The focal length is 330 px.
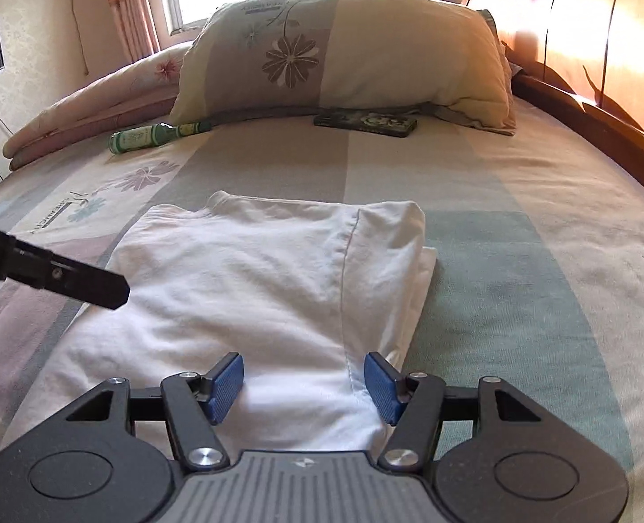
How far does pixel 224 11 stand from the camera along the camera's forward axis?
22.28 inches

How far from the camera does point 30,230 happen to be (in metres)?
0.389

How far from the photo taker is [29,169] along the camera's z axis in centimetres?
82.2

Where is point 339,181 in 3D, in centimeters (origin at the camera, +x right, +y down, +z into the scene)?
(1.9, -8.4, 34.5)

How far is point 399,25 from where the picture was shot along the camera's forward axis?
1.546 feet

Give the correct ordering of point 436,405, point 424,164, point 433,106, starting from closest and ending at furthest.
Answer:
1. point 436,405
2. point 424,164
3. point 433,106

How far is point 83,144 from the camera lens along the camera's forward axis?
83.1 cm

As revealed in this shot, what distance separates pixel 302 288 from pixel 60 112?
126.3 centimetres

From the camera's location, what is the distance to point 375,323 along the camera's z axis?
0.168 m

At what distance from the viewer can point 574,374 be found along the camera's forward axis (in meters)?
0.140

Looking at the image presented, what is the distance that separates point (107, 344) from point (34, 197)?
0.654 m

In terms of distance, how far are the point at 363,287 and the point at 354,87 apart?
46.3 cm

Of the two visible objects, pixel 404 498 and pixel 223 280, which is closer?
pixel 404 498

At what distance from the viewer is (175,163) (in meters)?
0.477

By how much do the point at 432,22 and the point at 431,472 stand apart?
0.652m

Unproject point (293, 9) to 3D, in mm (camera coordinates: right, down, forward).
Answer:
(-46, -499, 513)

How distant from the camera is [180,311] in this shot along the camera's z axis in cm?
18.7

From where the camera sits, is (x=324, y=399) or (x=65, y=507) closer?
(x=65, y=507)

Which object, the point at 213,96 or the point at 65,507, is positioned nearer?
the point at 65,507

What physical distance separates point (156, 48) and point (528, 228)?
109.04 inches

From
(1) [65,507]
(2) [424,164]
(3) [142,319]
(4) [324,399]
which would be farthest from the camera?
(2) [424,164]

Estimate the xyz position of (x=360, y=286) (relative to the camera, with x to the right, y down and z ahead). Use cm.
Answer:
(2.1, 1.4, 18.5)

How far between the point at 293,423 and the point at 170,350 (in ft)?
0.262
